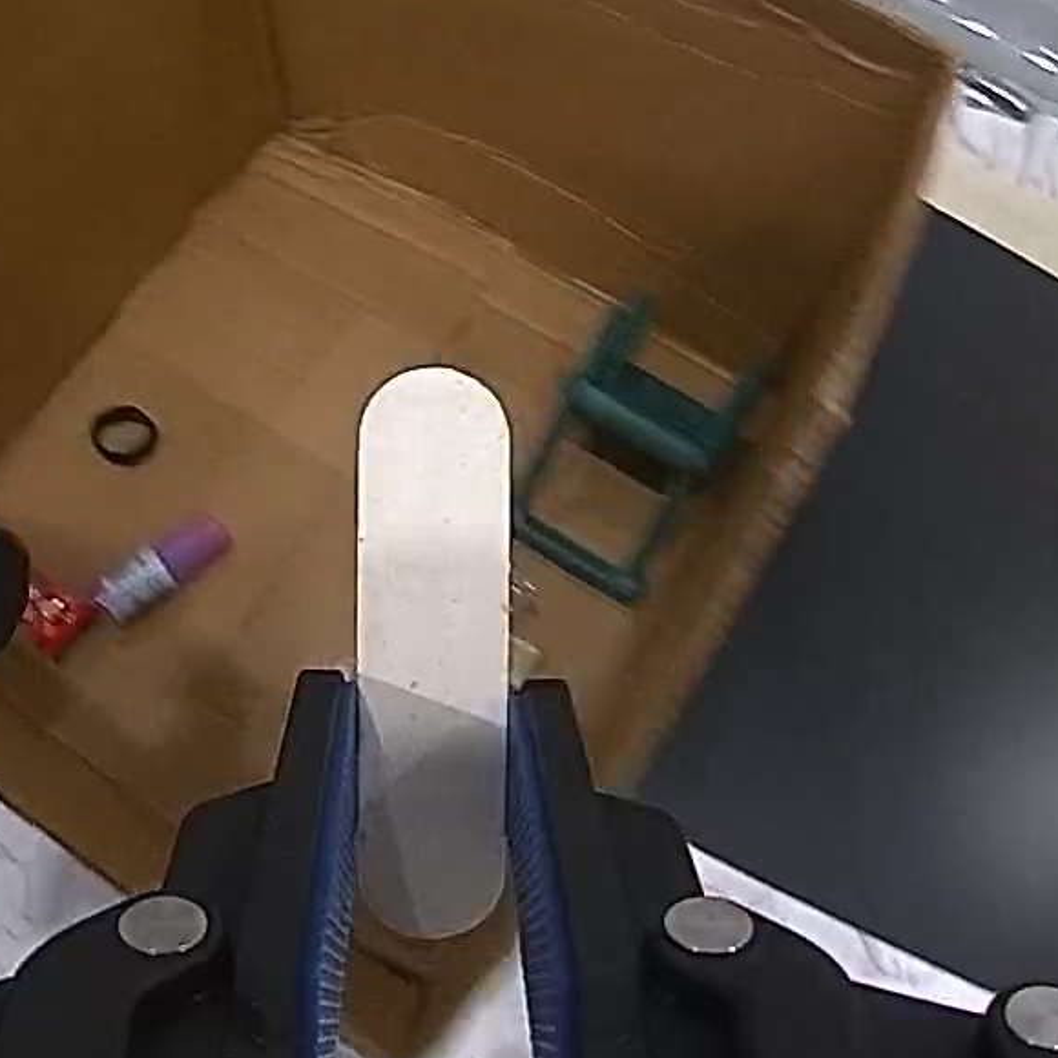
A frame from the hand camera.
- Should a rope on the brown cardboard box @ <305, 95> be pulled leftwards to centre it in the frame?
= no
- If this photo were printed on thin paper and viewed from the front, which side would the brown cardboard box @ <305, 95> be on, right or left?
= left
